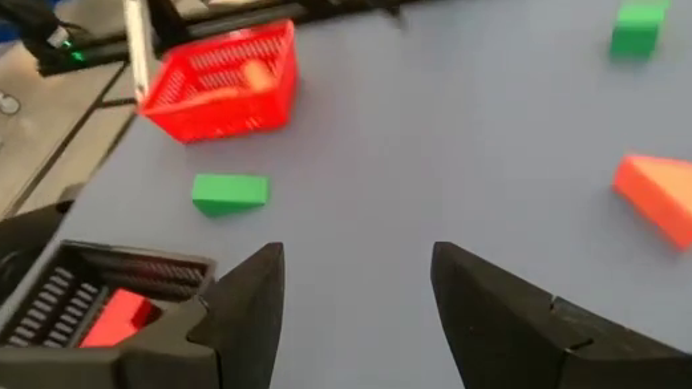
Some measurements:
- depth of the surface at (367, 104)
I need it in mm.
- Approximately 406 mm.
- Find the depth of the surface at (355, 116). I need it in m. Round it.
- Approximately 0.40 m.
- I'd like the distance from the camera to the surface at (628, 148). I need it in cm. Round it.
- Approximately 30 cm.
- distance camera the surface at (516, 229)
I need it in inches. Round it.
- Approximately 11 in.
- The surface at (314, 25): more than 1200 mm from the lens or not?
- Nope.
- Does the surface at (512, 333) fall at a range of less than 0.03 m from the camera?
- Nope.
